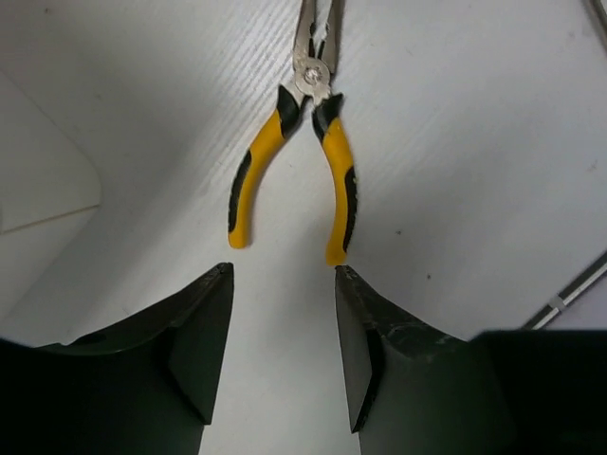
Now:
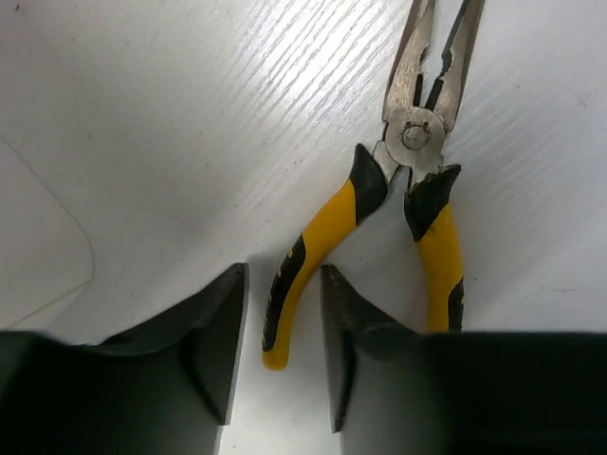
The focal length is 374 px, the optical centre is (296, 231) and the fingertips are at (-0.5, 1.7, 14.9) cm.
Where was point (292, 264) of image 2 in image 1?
[244, 167]
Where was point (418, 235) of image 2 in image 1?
[321, 138]
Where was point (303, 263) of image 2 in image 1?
[251, 164]
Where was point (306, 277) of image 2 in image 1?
[254, 175]
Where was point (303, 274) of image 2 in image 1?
[251, 173]
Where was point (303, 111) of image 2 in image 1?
[244, 69]
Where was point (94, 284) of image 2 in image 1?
[102, 210]
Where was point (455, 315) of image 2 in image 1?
[350, 187]
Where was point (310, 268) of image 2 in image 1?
[256, 169]
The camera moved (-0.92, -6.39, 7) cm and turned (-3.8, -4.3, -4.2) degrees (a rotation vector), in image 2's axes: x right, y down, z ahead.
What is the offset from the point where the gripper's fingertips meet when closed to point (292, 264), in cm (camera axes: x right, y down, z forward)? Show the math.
Same point in image 1: (244, 167)
Lens distortion: small
With the camera's turn undone = (244, 167) rotated by (3.8, 4.3, 4.2) degrees = (278, 139)
Disparity in y = 139 - 264 = -125 px
Pixels from centre = 139 - 231 = -92 px
Depth = (focal length * move down - pixels from centre * move ahead) / disparity = (374 * (-6.39) - (-92) * 7) / (-125) = (-2389.86 - (-644)) / (-125) = -1745.86 / (-125) = 14.0 cm
Right of the camera = (x - centre x) * depth / focal length = (292 - 296) * 14.0 / 374 = -0.1 cm
Down from the camera = (y - centre y) * depth / focal length = (264 - 231) * 14.0 / 374 = 1.2 cm
Offset = (right, down, depth) - fingertips = (-0.1, 1.2, 14.0) - (-0.5, 1.7, 14.9) = (0.4, -0.5, -0.9) cm
Between the fingers? yes
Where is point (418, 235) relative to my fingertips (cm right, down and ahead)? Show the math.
Same point in image 1: (321, 138)
Lens distortion: small
With the camera's turn undone = (321, 138) rotated by (3.8, 4.3, 4.2) degrees = (358, 113)
Disparity in y = 113 - 235 = -122 px
Pixels from centre = 113 - 231 = -118 px
Depth = (focal length * move down - pixels from centre * move ahead) / disparity = (374 * (-6.39) - (-118) * 7) / (-122) = (-2389.86 - (-826)) / (-122) = -1563.86 / (-122) = 12.8 cm
Right of the camera = (x - centre x) * depth / focal length = (418 - 296) * 12.8 / 374 = 4.2 cm
Down from the camera = (y - centre y) * depth / focal length = (235 - 231) * 12.8 / 374 = 0.1 cm
Offset = (right, down, depth) - fingertips = (4.2, 0.1, 12.8) - (-0.5, 1.7, 14.9) = (4.7, -1.6, -2.1) cm
Between the fingers? no
